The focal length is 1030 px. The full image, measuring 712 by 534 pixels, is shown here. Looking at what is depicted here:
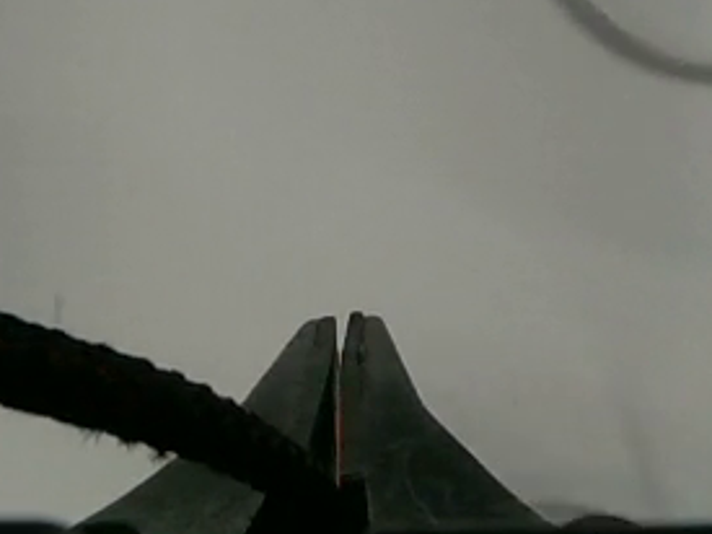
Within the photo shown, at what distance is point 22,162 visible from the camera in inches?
13.28

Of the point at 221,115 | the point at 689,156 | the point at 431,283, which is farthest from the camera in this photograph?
the point at 221,115

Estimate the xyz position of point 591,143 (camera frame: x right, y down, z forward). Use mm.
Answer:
(61, -32, 262)

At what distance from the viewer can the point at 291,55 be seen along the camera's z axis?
0.972 ft

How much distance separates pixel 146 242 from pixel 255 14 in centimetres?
7.8

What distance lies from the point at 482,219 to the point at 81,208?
0.436 ft

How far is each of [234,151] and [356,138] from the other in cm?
4.0

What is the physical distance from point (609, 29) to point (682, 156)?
3.8cm

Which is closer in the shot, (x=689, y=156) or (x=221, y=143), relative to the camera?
(x=689, y=156)

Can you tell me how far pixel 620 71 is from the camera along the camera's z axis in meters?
0.259

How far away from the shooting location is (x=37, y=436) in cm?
33.8

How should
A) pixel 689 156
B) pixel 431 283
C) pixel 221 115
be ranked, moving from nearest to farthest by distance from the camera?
pixel 689 156
pixel 431 283
pixel 221 115

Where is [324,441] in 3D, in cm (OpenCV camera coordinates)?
(-0.3, 1.7, 10.0)

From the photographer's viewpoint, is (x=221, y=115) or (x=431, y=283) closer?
(x=431, y=283)

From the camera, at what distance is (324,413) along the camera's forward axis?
10.7cm

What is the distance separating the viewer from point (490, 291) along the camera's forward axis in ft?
0.900

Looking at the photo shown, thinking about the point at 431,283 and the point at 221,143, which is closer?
the point at 431,283

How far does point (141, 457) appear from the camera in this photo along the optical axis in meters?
0.322

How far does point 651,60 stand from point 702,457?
10.0 cm

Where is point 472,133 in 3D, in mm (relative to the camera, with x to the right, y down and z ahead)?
(32, -36, 275)

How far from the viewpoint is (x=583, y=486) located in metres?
0.266

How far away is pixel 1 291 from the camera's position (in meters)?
0.342

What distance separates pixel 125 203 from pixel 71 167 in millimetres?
24
